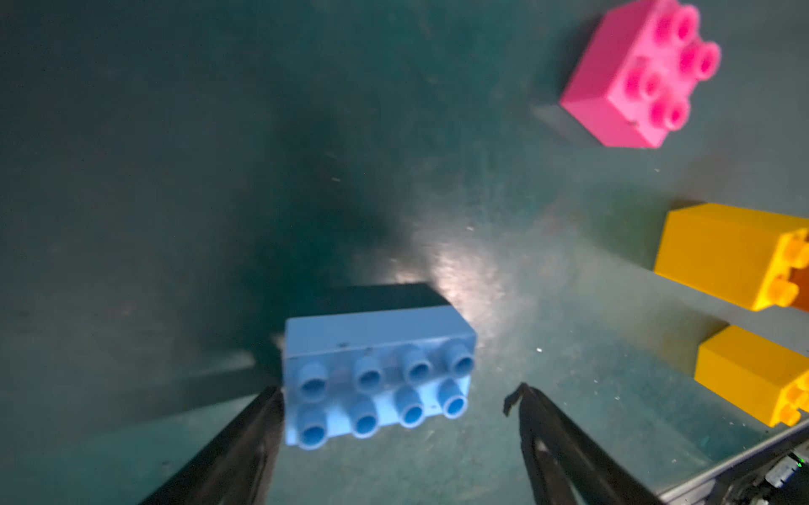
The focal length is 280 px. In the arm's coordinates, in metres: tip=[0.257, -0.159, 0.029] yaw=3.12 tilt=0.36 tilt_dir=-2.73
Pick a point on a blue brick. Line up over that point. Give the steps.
Blue brick: at (376, 376)
Where the gripper would land: (401, 406)
Error right in the image ~ -0.008 m
Error up in the image ~ 0.016 m
Image right, in the arm's axes = (cos(yaw), sin(yaw)) = (cos(3.12), sin(3.12)) = (-1.000, 0.022)
Image up, in the arm's axes = (-sin(yaw), cos(yaw)) = (-0.022, -1.000)
Move = error right * image right + error up * image up = -0.008 * (-1.000, 0.022) + 0.016 * (-0.022, -1.000) = (0.008, -0.016) m
Target = tip + move = (0.257, -0.159) + (0.008, -0.016) = (0.265, -0.175) m
Length of the move = sqrt(0.008**2 + (-0.016)**2) = 0.018 m
Lined up to begin with (within 0.02 m)? 0.018 < 0.02, so yes
